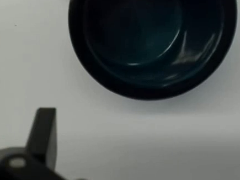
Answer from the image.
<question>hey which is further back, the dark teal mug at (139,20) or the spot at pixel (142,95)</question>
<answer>The dark teal mug at (139,20).</answer>
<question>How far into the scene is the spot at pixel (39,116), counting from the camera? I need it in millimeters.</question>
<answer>145 millimeters.</answer>
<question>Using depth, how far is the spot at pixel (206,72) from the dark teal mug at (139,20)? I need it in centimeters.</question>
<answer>8.7 centimeters.</answer>
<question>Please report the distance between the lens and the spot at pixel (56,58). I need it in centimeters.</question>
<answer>32.8 centimeters.</answer>
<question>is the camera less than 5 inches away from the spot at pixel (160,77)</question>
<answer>No.</answer>
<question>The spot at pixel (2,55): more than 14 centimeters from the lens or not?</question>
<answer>Yes.</answer>
